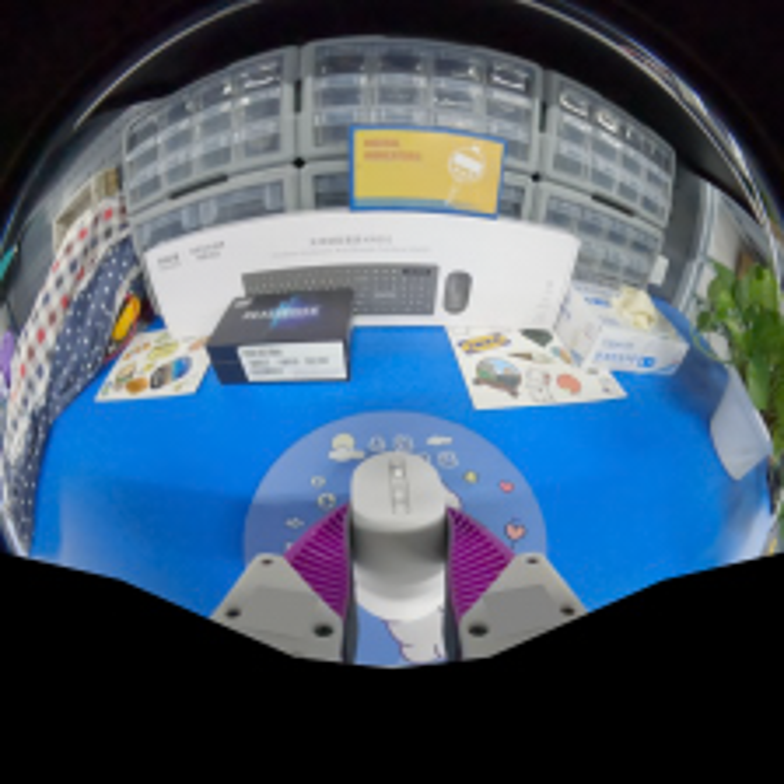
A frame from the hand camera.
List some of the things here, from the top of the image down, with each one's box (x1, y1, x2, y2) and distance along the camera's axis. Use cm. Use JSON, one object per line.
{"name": "yellow card", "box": [350, 126, 504, 217], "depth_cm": 22.6}
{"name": "gray plastic drawer cabinet", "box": [532, 182, 662, 287], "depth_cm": 33.5}
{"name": "white keyboard box", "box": [144, 210, 578, 336], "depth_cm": 31.1}
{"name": "white tissue box", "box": [556, 280, 690, 374], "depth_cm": 29.6}
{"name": "black box", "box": [206, 290, 354, 385], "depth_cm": 26.4}
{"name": "sticker sheet", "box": [448, 329, 626, 410], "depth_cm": 31.2}
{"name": "sticker sheet", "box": [98, 329, 210, 402], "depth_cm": 31.2}

